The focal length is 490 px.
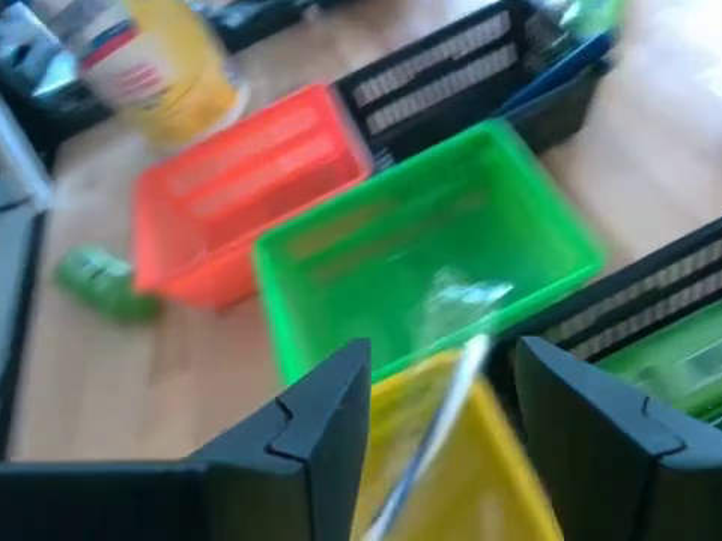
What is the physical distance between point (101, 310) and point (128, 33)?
0.201 m

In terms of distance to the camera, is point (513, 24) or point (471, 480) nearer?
point (471, 480)

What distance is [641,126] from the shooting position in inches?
11.55

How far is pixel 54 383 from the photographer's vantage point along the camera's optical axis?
0.359 m

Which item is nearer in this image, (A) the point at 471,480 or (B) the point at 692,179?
(A) the point at 471,480

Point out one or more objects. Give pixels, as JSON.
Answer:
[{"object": "slim clear-wrapped stick", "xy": [455, 395]}]

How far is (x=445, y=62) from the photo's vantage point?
34.5 centimetres

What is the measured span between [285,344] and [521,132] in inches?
7.25

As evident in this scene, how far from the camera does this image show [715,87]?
11.32 inches

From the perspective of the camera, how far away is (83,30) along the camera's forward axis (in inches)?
14.06

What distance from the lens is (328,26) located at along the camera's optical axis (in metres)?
0.492

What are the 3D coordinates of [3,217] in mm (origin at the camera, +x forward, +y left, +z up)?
(507, 348, 52)

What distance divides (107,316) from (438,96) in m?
0.295

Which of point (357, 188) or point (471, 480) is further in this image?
point (357, 188)

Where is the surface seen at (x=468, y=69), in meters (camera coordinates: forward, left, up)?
(0.351, -0.079, 0.147)

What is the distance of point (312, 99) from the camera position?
0.348 m

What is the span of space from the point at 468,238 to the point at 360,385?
0.728 ft

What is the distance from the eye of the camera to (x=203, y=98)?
1.378ft
